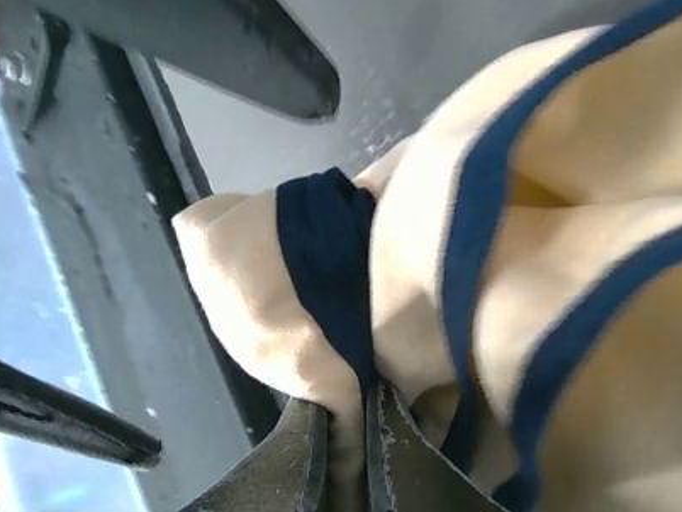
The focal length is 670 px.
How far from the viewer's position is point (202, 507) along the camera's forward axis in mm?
79

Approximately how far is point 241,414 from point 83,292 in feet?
0.42

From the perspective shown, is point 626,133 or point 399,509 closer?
point 399,509

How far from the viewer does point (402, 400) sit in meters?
0.13

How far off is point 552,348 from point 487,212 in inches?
0.89

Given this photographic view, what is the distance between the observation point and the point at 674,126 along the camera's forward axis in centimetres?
9.8

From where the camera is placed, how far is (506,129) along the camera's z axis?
9.3 centimetres

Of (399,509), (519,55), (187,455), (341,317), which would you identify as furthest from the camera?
(187,455)

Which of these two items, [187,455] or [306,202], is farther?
[187,455]

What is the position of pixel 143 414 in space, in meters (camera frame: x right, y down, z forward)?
(-0.085, 0.069, 0.287)

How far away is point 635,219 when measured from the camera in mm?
87

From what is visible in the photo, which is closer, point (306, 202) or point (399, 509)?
point (399, 509)

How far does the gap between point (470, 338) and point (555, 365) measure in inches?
0.73

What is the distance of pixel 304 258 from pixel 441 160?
0.114 ft

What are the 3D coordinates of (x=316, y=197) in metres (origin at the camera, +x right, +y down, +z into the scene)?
(-0.005, -0.011, 0.127)

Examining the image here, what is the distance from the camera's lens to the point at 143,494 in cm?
30.6

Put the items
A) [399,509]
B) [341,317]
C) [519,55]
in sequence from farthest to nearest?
1. [341,317]
2. [519,55]
3. [399,509]

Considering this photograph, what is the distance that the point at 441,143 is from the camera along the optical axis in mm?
105

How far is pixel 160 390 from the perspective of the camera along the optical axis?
27.0 centimetres

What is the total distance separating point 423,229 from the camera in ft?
0.35

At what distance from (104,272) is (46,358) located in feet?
0.43

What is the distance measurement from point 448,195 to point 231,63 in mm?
43

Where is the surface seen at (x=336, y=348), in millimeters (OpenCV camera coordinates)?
(-1, 17, 123)
